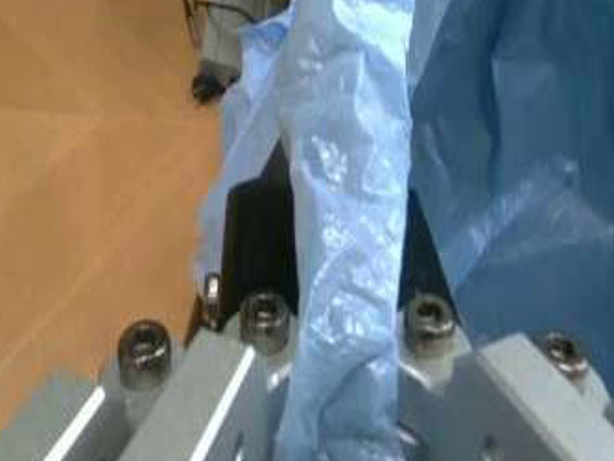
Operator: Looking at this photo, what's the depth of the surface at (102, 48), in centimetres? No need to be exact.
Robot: The camera is separated from the surface at (102, 48) by 98 cm.
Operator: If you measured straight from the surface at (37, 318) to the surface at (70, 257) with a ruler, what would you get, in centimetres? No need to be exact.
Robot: The actual distance between the surface at (37, 318) and the surface at (70, 257) is close to 8 cm.
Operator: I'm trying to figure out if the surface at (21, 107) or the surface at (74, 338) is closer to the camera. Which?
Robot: Weighing the surface at (21, 107) against the surface at (74, 338) for camera distance, the nearer is the surface at (74, 338).
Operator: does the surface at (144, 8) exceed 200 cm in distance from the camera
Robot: No
